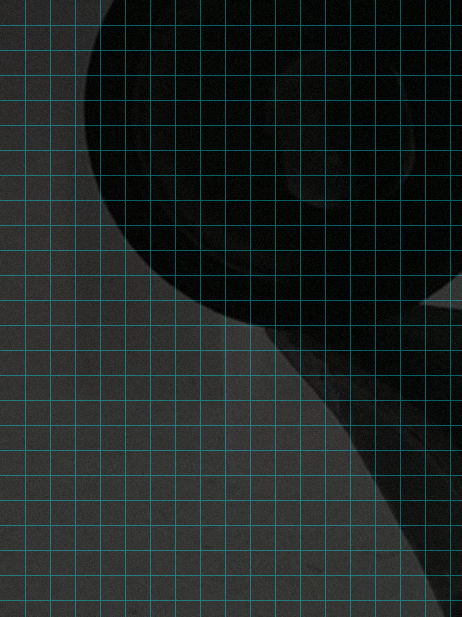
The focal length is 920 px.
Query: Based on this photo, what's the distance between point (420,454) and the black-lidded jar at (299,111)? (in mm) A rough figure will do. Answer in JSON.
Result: {"value_mm": 49}
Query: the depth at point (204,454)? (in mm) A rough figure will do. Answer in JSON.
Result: {"value_mm": 316}
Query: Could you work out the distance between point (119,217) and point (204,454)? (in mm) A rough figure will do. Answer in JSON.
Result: {"value_mm": 197}
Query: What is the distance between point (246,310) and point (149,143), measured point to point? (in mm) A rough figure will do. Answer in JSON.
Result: {"value_mm": 27}
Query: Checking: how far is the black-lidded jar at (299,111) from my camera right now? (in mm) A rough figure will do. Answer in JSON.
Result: {"value_mm": 120}
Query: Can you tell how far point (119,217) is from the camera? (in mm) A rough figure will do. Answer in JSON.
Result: {"value_mm": 128}
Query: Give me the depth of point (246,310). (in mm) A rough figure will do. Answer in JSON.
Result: {"value_mm": 132}
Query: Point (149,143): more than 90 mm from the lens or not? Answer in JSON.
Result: {"value": true}
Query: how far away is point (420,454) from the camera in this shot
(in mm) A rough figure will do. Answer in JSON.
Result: {"value_mm": 93}
